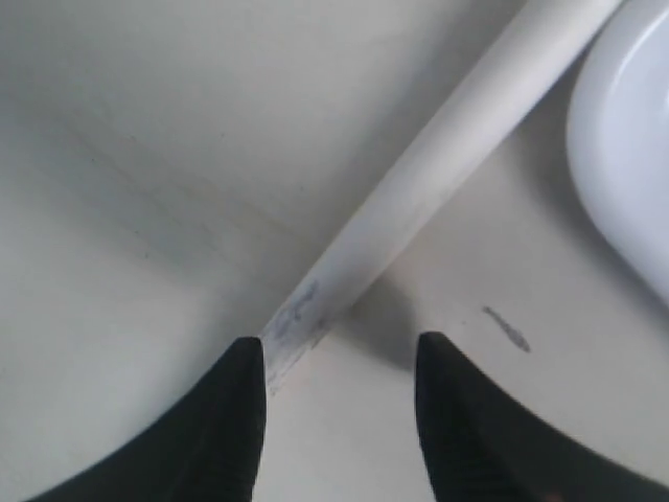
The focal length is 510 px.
Question: Along the viewing direction, how far away is the spot at pixel (x=20, y=16)?
A. 10.6 centimetres
B. 17.4 centimetres
C. 6.5 centimetres
D. 28.6 centimetres
Answer: B.

Question: How far apart are the spot at pixel (x=637, y=446) and the spot at pixel (x=556, y=116) in real space, point to point?
A. 16.6 centimetres
B. 7.8 centimetres
Answer: B.

Question: Compute the depth of the spot at pixel (x=106, y=445) in camera coordinates.
A. 13.5 centimetres
B. 20.5 centimetres
Answer: B.

Question: How far does the camera sit from the spot at pixel (x=392, y=312)?
A. 14.0 centimetres
B. 6.6 centimetres
Answer: A.

Question: which one is more distant the spot at pixel (x=146, y=58) or the spot at pixel (x=637, y=446)
A. the spot at pixel (x=146, y=58)
B. the spot at pixel (x=637, y=446)
Answer: A.

Question: Compare the spot at pixel (x=98, y=295) with the spot at pixel (x=556, y=116): which one is closer to the camera?
A. the spot at pixel (x=556, y=116)
B. the spot at pixel (x=98, y=295)
Answer: A.

